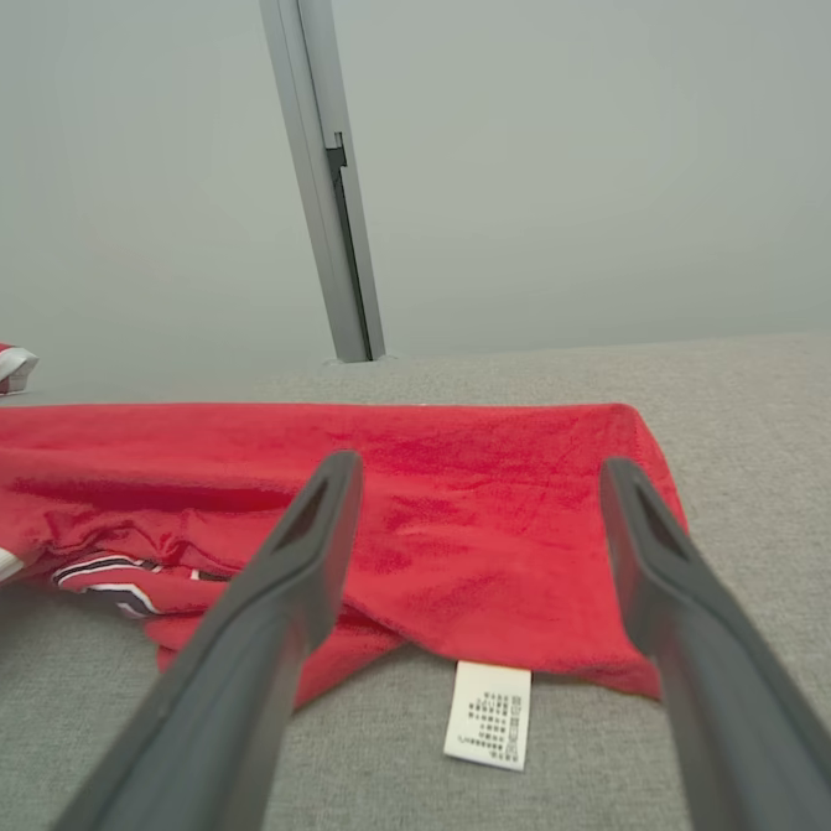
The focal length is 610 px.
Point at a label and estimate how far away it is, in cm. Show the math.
Pixel: (491, 713)
Opposite edges: (482, 764), (498, 666)
Size in pixels = sqrt((498 - 482)^2 + (764 - 666)^2) = 99 px
Real size ≈ 3.0 cm
Distance = focal length * real size / size in pixels = 610 * 3.0 / 99 = 18.5 cm
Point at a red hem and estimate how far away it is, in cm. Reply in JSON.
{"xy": [491, 497], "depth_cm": 25.8}
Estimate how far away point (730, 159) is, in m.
0.647
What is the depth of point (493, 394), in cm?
39.0
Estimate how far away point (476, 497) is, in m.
0.257
